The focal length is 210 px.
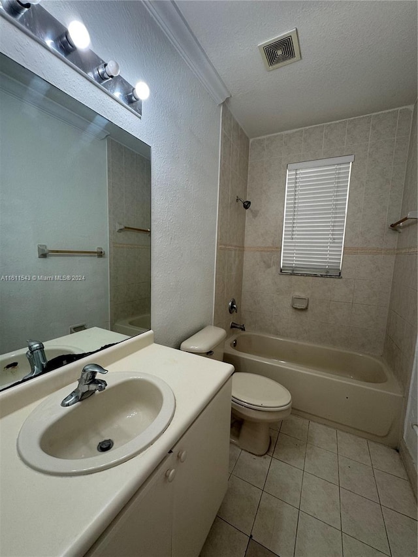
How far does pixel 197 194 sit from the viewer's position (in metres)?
1.46

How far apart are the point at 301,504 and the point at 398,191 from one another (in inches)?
91.4

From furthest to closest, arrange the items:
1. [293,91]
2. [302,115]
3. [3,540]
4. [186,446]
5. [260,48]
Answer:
[302,115] > [293,91] > [260,48] > [186,446] > [3,540]

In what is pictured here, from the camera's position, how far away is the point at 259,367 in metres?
1.80

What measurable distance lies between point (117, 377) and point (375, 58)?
2256mm

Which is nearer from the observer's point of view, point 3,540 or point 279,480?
point 3,540

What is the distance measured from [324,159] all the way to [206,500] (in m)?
2.56

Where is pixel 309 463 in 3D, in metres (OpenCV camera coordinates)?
(0.64, 1.18, 1.35)

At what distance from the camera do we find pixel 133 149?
1006 mm

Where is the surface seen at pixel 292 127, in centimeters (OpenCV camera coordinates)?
(80, -146, 204)

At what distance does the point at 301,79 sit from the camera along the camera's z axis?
1.47m

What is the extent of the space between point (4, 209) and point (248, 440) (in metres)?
1.78

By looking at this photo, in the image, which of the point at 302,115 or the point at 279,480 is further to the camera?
the point at 302,115

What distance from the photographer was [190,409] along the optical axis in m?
0.67

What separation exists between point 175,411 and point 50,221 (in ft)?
2.54

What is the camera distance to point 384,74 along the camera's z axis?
1.41 meters

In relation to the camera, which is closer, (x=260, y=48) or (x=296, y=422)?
(x=260, y=48)

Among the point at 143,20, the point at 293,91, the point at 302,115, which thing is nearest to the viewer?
the point at 143,20

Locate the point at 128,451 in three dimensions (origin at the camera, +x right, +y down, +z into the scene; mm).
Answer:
(-194, 417, 509)

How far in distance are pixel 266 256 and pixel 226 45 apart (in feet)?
5.36

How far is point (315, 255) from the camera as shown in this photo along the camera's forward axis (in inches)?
83.4

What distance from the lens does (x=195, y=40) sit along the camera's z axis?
1.19m

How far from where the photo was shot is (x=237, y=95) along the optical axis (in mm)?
1630
